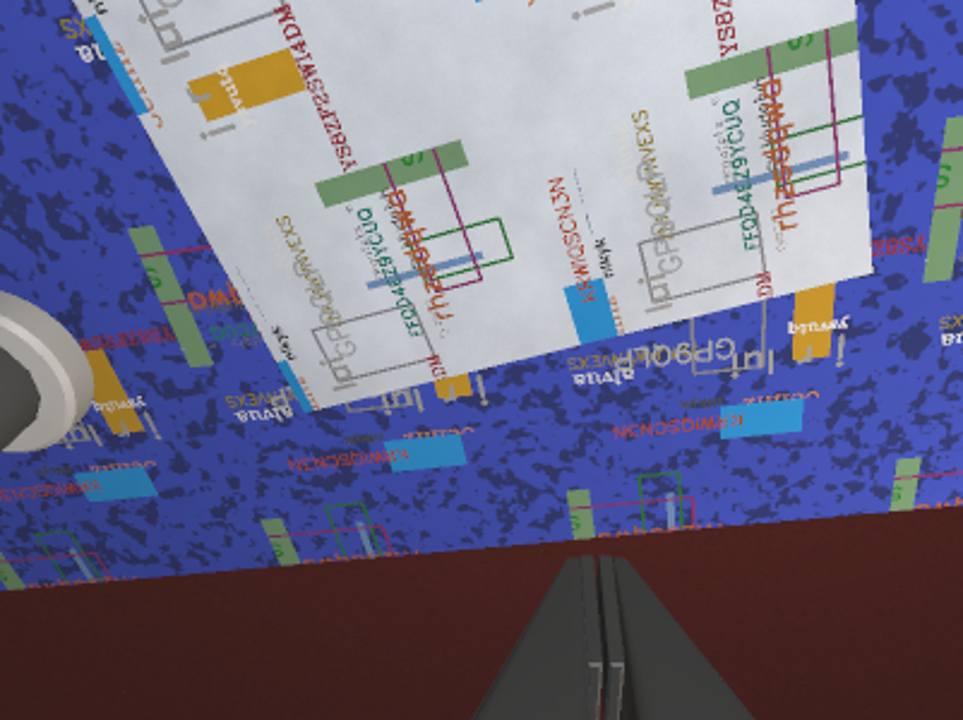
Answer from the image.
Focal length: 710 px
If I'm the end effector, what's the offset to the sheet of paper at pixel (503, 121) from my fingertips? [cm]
2.6 cm left, 3.6 cm up and 22.3 cm forward, gripper frame.
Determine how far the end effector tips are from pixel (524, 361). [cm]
Around 24.0 cm to pixel (524, 361).
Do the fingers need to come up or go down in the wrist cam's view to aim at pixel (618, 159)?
Nudge it up.
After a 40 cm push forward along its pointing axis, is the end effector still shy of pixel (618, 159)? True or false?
False.
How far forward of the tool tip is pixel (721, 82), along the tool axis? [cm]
Around 22.1 cm forward.
